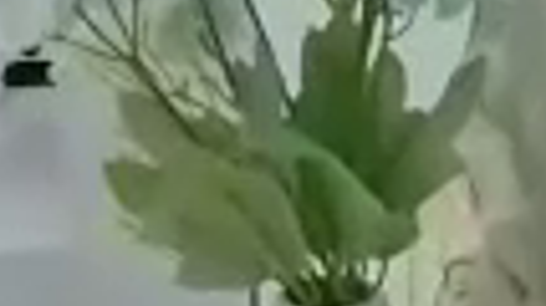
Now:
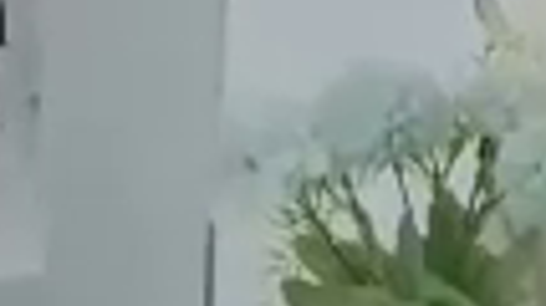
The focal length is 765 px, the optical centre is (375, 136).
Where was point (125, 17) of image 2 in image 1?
out of view
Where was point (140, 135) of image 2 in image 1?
hidden
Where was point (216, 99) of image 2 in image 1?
hidden
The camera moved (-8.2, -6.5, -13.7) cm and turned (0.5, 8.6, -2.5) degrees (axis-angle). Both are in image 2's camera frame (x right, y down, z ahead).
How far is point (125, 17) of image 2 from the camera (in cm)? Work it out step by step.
Same point in image 1: out of view, so can't triangulate
Estimated depth ≈ 104.5 cm
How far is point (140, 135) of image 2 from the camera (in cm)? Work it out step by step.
Same point in image 1: hidden, so can't triangulate
Estimated depth ≈ 109.0 cm
